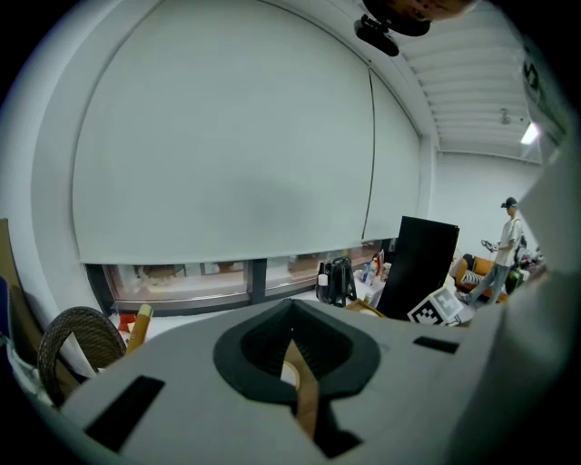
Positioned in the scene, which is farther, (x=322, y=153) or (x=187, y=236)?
(x=322, y=153)

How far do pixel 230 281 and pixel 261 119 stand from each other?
98.5 centimetres

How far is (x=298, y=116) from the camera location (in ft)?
1.857

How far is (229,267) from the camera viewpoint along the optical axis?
35.43 inches

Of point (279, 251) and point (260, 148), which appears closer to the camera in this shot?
point (260, 148)

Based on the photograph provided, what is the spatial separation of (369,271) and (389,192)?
80.6cm

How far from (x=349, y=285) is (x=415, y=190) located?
206.0 centimetres

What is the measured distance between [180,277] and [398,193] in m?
2.161

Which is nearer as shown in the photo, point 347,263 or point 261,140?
point 261,140

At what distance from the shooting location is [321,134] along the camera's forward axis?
654 millimetres

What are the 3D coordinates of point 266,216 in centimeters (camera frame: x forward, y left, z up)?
(61.2, 10.8, 7.3)

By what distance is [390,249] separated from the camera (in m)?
1.624

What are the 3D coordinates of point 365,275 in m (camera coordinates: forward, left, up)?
(1.149, -0.696, -0.398)

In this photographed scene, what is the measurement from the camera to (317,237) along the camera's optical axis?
792 millimetres

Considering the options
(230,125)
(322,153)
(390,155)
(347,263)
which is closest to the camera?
(230,125)

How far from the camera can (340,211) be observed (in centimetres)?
84.6

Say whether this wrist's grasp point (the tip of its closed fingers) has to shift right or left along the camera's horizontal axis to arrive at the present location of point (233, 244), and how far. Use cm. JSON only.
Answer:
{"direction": "left", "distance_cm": 25.2}

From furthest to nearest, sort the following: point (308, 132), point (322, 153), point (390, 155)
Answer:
1. point (390, 155)
2. point (322, 153)
3. point (308, 132)

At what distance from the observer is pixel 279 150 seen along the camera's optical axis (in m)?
0.568

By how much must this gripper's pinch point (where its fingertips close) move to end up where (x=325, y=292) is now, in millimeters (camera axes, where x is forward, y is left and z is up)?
(753, -228, -351)

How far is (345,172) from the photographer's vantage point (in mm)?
796

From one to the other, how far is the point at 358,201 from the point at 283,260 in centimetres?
74.6

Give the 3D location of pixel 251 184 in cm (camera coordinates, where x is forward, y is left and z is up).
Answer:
(54.7, 16.5, 20.2)

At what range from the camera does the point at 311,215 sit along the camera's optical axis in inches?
29.04

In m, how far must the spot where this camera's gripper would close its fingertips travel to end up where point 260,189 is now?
0.538

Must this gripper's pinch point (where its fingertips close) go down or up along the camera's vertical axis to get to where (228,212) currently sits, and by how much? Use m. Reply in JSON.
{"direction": "up", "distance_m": 0.138}

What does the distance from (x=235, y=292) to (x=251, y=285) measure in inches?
7.98
